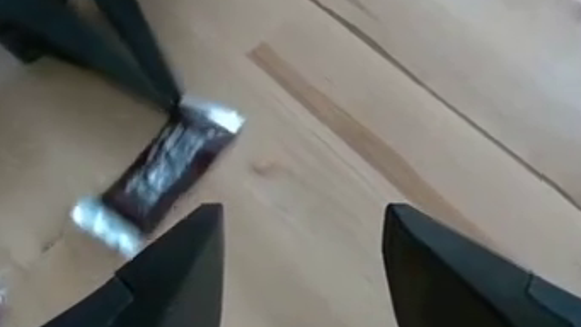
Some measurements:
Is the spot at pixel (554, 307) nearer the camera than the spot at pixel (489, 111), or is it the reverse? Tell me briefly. The spot at pixel (554, 307), by the look of it.
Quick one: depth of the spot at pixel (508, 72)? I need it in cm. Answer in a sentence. It's about 24.7cm away.
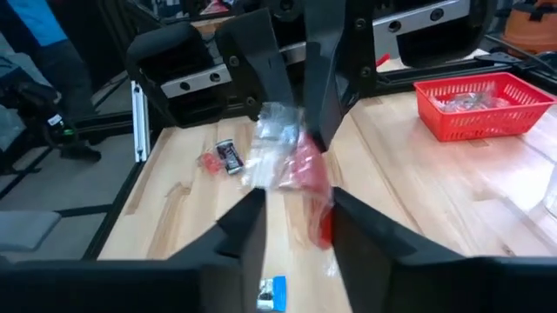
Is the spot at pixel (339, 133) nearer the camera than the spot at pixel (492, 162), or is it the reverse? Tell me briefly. The spot at pixel (492, 162), by the look of it.
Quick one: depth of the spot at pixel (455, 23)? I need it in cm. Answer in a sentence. It's about 15.2cm away.
